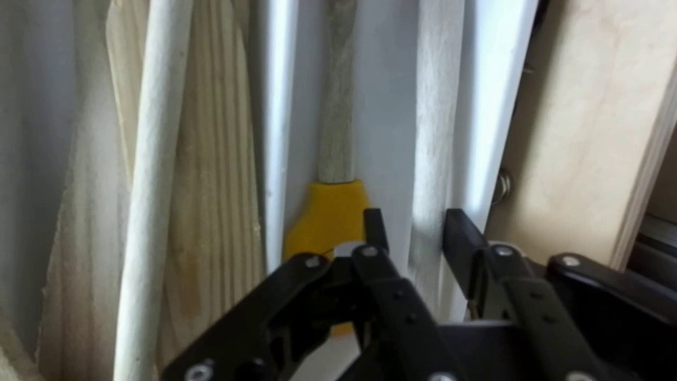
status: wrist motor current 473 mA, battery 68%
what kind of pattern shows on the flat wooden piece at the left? lengthwise wood grain stripes
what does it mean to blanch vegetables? boil them briefly, then chill in ice water
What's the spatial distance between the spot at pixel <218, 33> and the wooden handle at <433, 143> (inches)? 4 in.
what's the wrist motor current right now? 473 mA
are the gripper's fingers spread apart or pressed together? spread apart
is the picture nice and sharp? not really, it's a bit soft and grainy.
